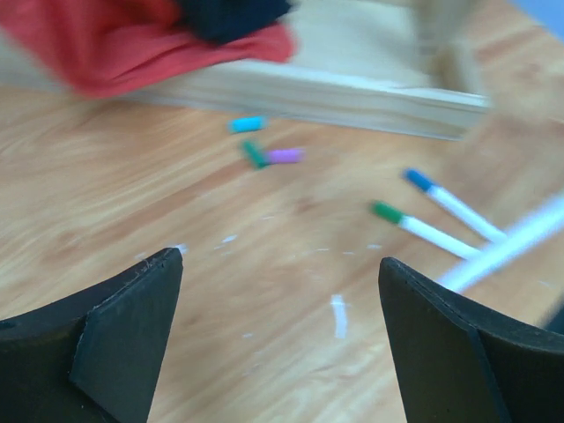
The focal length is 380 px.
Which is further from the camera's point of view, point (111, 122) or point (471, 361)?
point (111, 122)

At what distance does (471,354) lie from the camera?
0.075 metres

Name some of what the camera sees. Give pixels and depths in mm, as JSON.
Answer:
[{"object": "green cap", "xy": [255, 154], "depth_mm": 348}, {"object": "wooden rack beam", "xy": [323, 97], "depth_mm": 359}, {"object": "purple cap", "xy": [285, 156], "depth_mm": 352}]

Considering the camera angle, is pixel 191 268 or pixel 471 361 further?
pixel 191 268

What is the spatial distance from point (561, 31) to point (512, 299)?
474mm

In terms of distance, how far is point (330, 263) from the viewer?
0.316 meters

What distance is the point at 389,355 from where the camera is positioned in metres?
0.288

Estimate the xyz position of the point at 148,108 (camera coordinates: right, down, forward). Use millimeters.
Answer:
(-127, -97, 361)

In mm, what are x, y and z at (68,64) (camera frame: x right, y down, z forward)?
(-147, -101, 260)

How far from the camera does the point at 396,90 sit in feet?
1.166

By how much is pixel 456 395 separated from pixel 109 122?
350 mm

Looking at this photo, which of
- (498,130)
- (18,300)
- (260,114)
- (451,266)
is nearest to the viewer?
(18,300)

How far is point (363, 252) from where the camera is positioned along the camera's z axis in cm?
32.7

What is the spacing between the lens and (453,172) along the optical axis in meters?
0.390

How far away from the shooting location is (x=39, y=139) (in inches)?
12.78

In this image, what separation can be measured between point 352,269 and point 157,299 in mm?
221

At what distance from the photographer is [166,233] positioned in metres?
0.305
